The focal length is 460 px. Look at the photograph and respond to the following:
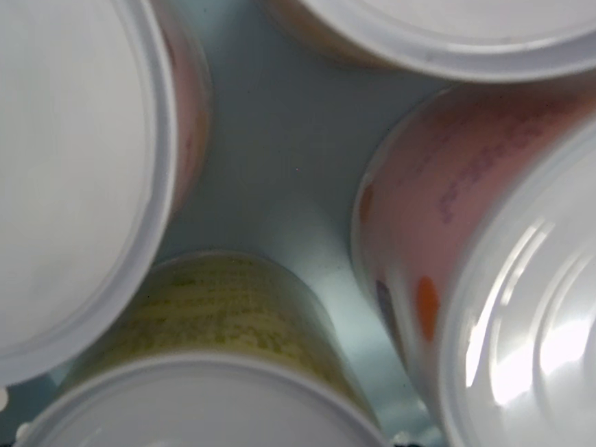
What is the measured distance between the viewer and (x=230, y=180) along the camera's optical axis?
4.86 inches

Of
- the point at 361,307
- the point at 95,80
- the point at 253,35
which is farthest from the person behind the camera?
the point at 361,307

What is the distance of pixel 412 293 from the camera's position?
0.08m

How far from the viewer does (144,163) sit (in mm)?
60

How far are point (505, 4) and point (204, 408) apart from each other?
0.220 ft

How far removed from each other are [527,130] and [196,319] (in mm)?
60

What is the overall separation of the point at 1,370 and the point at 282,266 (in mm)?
78

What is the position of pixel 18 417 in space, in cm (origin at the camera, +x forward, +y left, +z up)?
(11.5, 7.6, -4.9)

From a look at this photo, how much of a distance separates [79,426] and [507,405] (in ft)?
0.21

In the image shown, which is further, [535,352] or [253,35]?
[253,35]

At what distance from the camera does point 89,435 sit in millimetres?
69

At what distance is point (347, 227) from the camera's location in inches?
5.13

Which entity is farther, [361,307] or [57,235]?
[361,307]

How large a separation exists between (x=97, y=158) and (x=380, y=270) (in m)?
0.06

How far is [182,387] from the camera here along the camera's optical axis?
0.07m

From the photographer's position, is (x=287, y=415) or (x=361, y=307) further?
(x=361, y=307)

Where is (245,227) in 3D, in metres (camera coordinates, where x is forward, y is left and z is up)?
(0.127, 0.016, -0.001)

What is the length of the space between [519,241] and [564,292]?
0.01m

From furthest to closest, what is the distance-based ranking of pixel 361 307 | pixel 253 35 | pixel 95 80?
pixel 361 307 > pixel 253 35 > pixel 95 80

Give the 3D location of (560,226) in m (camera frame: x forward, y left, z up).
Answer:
(0.068, -0.033, 0.000)

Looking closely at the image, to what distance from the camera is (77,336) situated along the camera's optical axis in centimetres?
6.5

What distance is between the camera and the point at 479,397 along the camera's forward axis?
0.245 ft

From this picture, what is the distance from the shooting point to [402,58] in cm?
6.1
